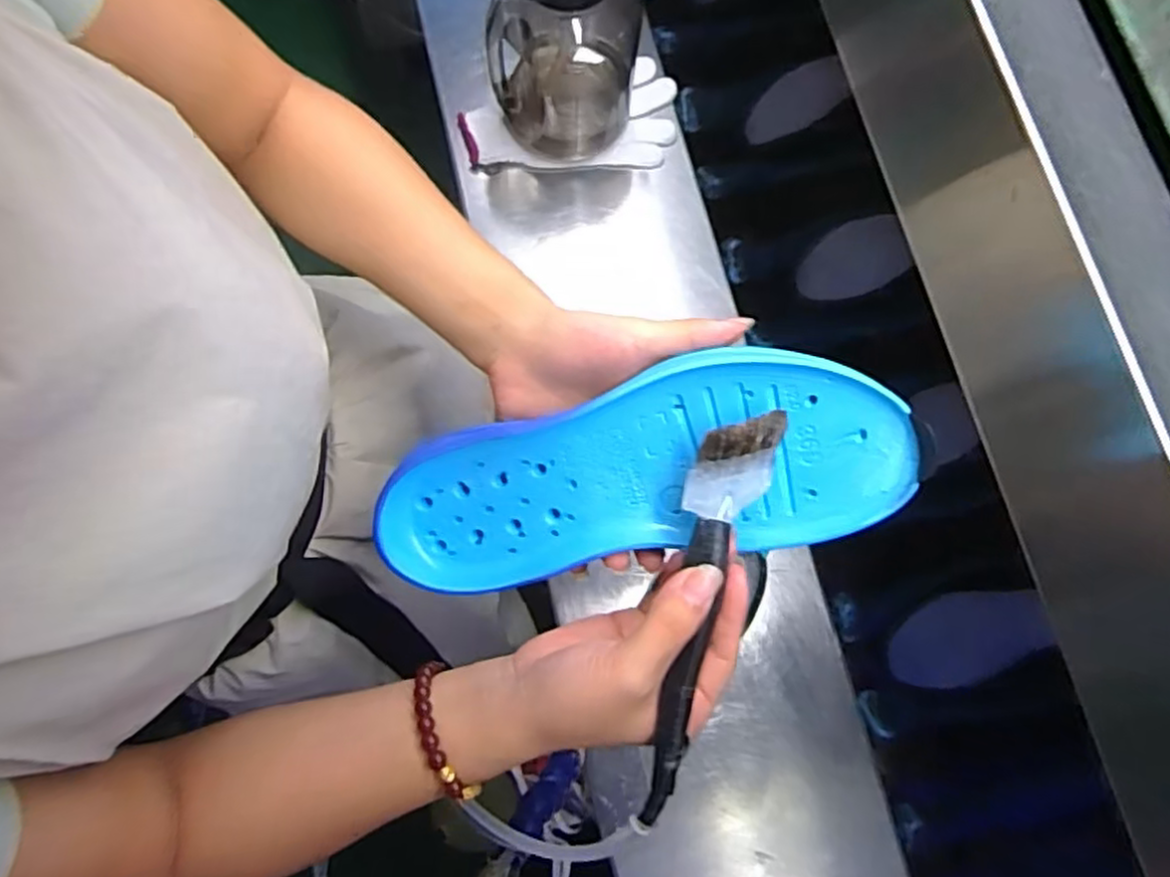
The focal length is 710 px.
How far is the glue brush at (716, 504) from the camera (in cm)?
30.5
